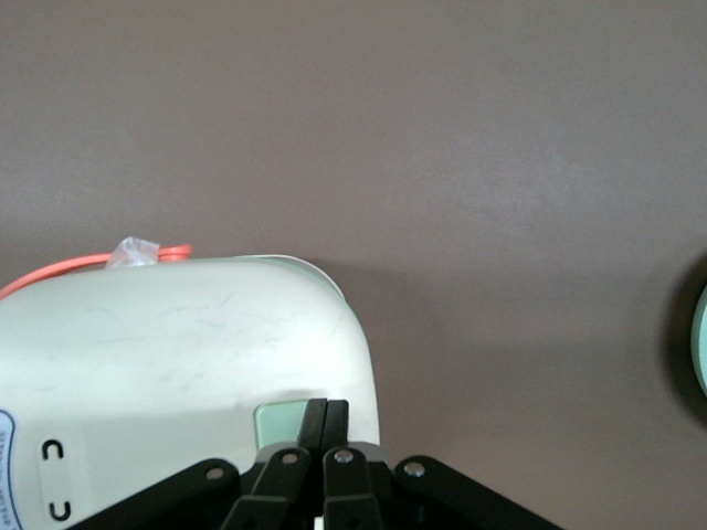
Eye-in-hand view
- please estimate depth for the spot at 282,420
- Roughly 0.172 meters
- Can you tell how far the point at 127,301 is from the camera?
- Roughly 0.171 meters
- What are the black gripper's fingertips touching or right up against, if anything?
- They appear to be at the pale green tab on the white rounded object.
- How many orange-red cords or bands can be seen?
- Just one.
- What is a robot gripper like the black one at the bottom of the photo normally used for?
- It is normally used for grasping and moving objects.
